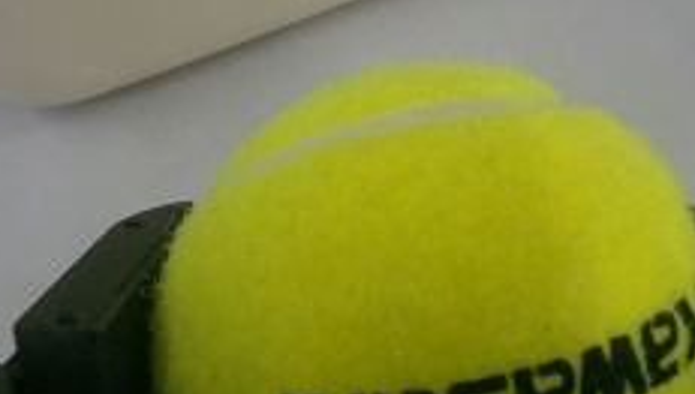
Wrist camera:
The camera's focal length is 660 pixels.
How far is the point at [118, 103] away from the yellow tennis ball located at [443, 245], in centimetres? 14 centimetres
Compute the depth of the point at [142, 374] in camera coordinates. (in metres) 0.08 metres
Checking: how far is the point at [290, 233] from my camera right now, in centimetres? 7 centimetres
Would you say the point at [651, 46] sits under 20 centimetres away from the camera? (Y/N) Y
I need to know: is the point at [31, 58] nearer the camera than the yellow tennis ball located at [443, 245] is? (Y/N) N
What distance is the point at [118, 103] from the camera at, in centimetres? 18 centimetres
